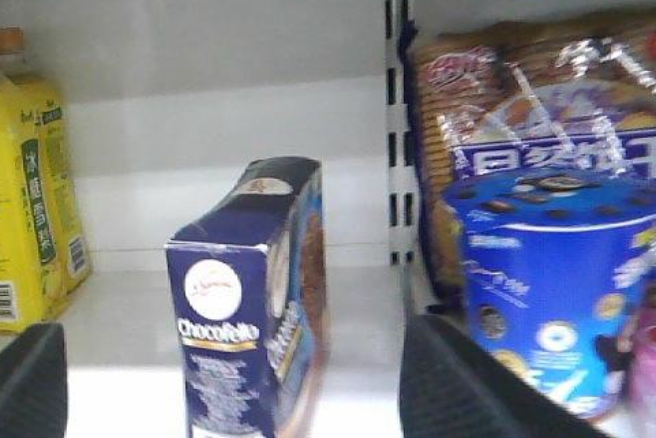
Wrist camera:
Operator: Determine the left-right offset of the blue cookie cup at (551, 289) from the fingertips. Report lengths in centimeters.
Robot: Right 14.0 centimetres.
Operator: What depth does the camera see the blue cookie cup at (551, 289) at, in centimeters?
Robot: 29.4 centimetres.
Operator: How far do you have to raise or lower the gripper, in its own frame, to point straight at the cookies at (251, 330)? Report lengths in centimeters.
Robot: Down 6.9 centimetres.
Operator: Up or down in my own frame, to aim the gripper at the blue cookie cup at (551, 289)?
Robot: Down.
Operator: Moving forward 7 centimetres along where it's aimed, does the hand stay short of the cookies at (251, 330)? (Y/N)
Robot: Y.
